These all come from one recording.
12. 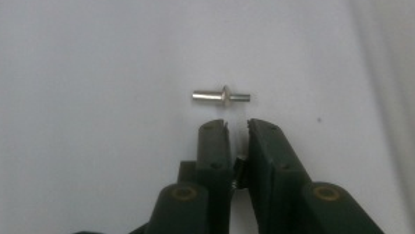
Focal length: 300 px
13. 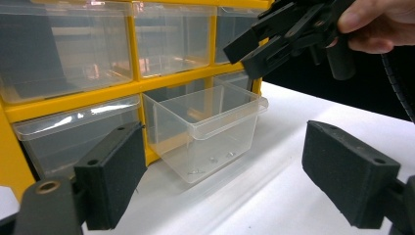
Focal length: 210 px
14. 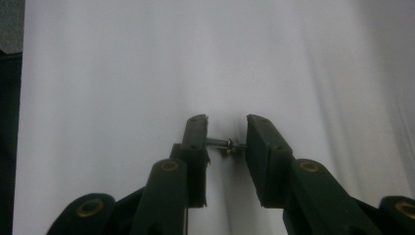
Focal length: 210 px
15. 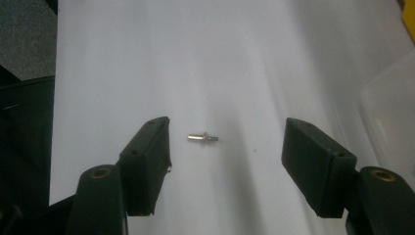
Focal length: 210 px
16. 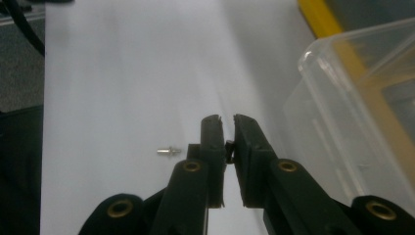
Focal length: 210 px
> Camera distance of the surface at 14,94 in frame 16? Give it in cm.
85.8
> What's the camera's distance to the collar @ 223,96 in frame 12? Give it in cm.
11.6
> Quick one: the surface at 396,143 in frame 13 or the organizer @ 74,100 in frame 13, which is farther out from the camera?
surface at 396,143 in frame 13
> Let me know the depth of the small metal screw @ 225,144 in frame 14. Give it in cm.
9.5
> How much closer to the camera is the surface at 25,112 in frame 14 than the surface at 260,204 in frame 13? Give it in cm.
13.0
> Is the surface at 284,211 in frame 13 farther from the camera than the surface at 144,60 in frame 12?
Yes
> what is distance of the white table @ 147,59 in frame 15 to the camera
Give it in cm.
17.4
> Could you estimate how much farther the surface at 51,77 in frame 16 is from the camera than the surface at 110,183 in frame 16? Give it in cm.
3.4
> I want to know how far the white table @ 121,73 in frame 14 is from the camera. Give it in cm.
12.3
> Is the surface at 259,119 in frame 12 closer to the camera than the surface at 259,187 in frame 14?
No
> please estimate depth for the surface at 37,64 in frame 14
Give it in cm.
12.5
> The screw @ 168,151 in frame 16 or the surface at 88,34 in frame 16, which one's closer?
screw @ 168,151 in frame 16
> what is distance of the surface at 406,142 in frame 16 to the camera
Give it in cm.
17.2
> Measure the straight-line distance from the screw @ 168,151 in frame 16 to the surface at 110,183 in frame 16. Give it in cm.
5.4
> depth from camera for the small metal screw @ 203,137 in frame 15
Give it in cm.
15.3
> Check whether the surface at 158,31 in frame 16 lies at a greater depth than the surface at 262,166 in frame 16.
Yes
